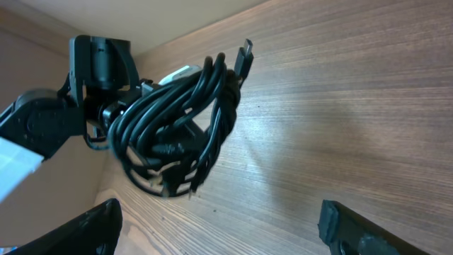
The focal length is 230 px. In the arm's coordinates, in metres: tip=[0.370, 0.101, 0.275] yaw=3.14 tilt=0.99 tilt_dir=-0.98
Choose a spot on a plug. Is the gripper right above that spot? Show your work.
Plug: pixel (244, 59)
Spot straight below the gripper: (366, 208)
Gap right in the image ≈ -0.018 m
Gap up in the image ≈ 0.105 m
Image right, in the arm's axes = (cos(yaw), sin(yaw)) = (cos(3.14), sin(3.14)) = (-1.000, 0.002)
Image up, in the arm's axes = (-sin(yaw), cos(yaw)) = (-0.002, -1.000)
Move = gap right × image right + gap up × image up = -0.018 × (-1.000, 0.002) + 0.105 × (-0.002, -1.000) = (0.018, -0.105) m
Target = tip + move = (0.370, 0.101) + (0.018, -0.105) = (0.388, -0.004) m
Distance to move = √(0.018² + (-0.105)²) = 0.107 m
Lined up (within 0.02 m)? 0.107 ≥ 0.02, so no
